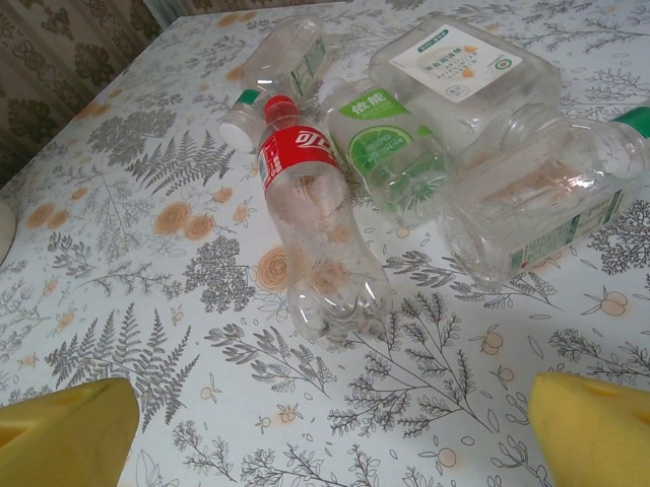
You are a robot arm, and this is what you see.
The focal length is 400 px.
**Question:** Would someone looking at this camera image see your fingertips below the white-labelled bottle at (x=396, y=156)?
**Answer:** yes

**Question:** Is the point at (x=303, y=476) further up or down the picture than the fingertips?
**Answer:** down

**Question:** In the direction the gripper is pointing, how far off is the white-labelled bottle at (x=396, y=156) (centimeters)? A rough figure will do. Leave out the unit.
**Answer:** 19

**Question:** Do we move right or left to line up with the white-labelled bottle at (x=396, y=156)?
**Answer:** right

